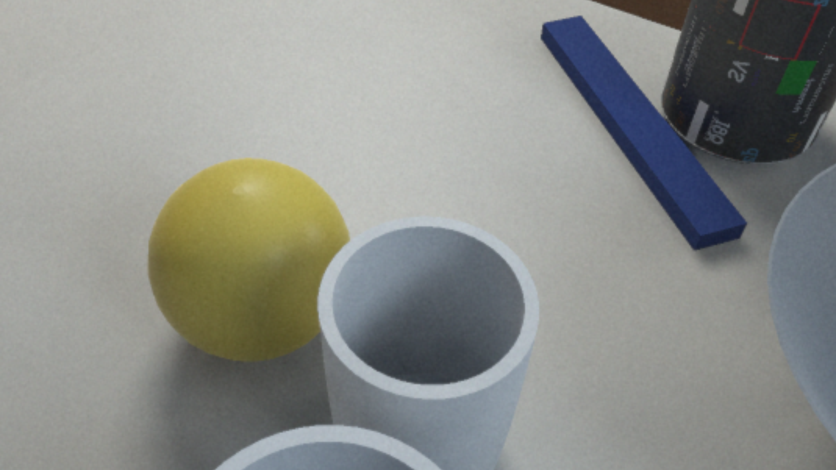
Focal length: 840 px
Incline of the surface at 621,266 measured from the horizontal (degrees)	0
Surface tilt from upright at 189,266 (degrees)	41
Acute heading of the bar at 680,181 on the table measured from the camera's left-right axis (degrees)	71
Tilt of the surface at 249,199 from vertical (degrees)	81
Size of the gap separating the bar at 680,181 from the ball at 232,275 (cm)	13
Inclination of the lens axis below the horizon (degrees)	50
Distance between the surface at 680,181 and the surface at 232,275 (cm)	19
